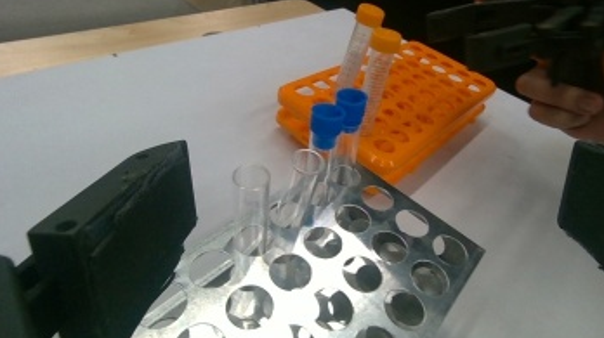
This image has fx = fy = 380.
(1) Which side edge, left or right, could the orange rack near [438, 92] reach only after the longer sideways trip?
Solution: Left.
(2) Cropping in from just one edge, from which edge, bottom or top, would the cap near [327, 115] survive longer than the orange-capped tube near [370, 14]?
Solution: Top.
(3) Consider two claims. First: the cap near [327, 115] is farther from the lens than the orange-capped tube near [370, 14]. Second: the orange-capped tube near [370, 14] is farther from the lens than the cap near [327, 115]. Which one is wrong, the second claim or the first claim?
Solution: The first claim.
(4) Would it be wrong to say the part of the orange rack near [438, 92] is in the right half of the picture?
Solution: No.
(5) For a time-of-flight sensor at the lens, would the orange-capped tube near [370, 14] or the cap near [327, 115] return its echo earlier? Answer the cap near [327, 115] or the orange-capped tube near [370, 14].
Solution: The cap.
